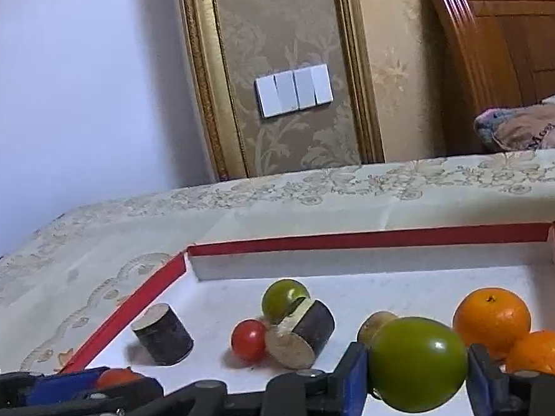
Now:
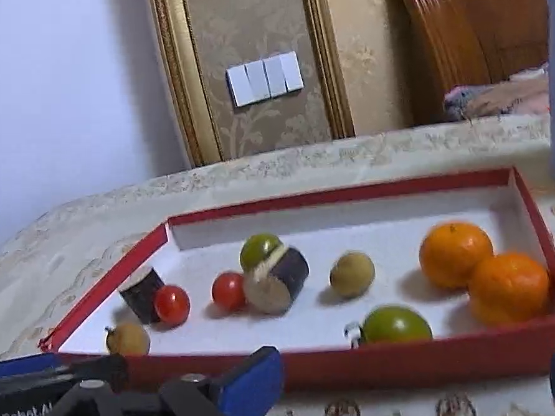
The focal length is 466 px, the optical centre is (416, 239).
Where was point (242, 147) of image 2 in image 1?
[268, 158]
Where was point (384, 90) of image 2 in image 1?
[415, 107]
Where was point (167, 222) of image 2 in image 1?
[186, 252]
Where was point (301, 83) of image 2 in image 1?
[330, 97]
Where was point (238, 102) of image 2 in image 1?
[266, 112]
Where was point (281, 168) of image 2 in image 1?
[307, 192]
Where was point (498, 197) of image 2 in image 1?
[535, 251]
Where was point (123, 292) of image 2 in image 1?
[137, 331]
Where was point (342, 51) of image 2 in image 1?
[374, 65]
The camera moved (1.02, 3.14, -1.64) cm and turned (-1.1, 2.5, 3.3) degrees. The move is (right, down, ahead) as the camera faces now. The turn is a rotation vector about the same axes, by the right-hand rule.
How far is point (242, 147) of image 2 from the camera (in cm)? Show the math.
In image 1: (268, 158)
Lens distortion: too large to triangulate
Depth ≈ 100.3 cm
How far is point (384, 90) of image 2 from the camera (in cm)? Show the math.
In image 1: (415, 107)
Lens distortion: too large to triangulate
Depth ≈ 124.6 cm
